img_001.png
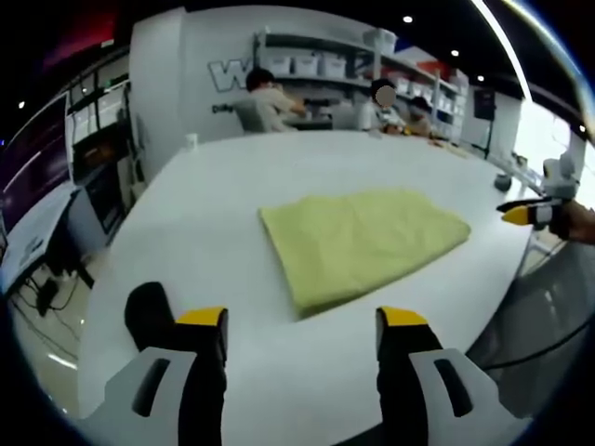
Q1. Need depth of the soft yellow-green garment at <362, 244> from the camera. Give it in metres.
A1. 0.287

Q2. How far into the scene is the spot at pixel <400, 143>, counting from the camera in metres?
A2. 1.036

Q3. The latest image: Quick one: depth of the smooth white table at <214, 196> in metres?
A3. 0.420

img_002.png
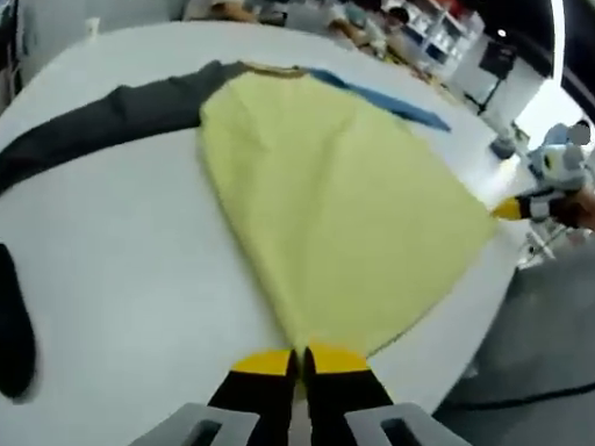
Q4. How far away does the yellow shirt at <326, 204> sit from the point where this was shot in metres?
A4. 0.195

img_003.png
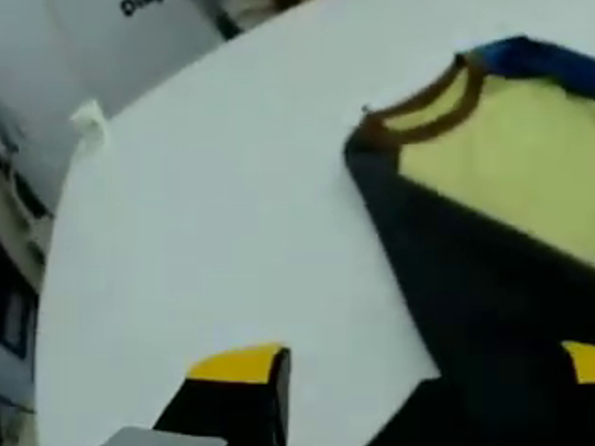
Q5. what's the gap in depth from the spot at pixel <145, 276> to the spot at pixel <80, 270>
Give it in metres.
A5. 0.069

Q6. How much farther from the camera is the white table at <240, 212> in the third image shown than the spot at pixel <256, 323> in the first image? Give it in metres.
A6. 0.193

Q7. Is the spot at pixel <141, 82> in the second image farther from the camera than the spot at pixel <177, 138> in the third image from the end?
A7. No

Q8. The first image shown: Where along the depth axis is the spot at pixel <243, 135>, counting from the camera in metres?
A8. 2.482

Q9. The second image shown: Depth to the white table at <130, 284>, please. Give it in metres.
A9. 0.118

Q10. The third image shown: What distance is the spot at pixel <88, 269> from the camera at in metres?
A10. 0.442

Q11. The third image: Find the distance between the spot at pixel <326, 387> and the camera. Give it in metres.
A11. 0.228

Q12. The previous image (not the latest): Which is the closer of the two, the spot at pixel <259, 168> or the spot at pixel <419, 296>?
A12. spot at pixel <419, 296>

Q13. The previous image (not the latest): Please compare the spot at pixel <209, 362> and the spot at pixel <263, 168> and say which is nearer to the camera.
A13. spot at pixel <209, 362>

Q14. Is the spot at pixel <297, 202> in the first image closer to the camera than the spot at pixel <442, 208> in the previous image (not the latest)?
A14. No

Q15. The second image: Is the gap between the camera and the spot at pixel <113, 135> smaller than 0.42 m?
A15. Yes

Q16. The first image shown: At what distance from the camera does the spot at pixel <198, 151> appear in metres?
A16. 0.790

